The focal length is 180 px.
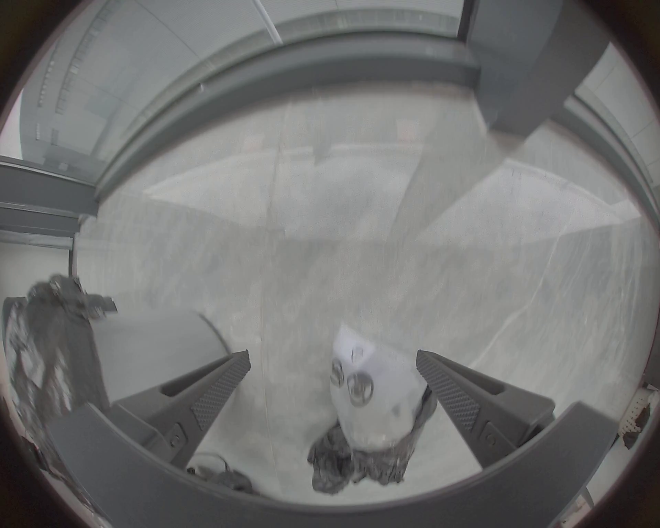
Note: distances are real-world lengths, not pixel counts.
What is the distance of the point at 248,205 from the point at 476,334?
11.99 inches

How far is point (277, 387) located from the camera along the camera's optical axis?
0.203 metres

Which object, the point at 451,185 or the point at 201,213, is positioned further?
the point at 201,213

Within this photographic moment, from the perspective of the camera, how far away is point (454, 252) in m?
0.157

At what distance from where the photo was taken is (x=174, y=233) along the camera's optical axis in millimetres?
241

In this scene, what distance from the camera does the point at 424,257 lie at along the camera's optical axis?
16.5cm

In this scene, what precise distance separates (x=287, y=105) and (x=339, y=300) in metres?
0.272

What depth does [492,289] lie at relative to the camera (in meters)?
0.148

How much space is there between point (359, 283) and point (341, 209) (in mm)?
79

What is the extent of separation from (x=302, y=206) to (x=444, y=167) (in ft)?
0.527

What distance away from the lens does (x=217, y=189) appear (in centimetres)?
21.9

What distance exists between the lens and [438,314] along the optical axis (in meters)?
0.163

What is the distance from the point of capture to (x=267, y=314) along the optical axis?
0.201 metres

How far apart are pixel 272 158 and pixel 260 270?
0.459ft

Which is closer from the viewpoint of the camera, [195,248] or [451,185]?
[451,185]

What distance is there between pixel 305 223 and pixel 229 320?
0.529 ft

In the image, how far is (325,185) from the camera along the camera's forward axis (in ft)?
0.605

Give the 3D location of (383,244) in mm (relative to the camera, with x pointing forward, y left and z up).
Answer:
(172, -54, 21)

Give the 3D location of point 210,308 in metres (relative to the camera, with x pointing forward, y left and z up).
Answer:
(0.223, 0.168, -0.061)

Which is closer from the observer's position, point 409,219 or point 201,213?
point 409,219

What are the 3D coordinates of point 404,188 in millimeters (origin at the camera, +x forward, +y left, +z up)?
(166, -77, 78)
